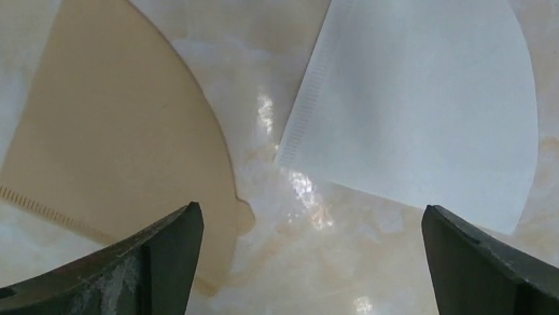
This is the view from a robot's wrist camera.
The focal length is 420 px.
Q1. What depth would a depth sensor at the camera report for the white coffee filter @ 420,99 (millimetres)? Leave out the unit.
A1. 180

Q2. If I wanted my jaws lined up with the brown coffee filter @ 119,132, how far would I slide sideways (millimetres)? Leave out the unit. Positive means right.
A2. -86

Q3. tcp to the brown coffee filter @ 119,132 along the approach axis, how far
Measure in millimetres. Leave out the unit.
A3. 47

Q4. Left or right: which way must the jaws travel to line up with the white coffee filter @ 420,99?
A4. right

